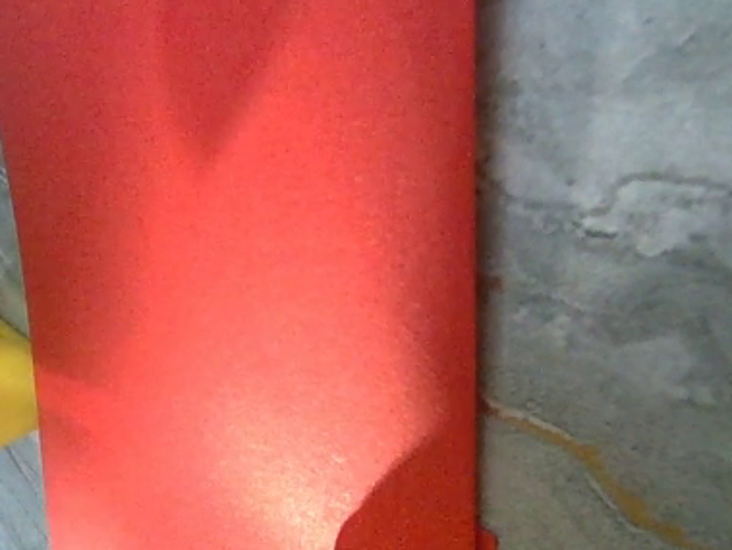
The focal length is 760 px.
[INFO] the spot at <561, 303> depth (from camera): 63 mm
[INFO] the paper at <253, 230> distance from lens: 87 mm
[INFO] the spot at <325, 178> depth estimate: 78 mm
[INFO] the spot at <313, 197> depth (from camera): 79 mm
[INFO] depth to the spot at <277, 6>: 77 mm
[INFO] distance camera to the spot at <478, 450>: 72 mm
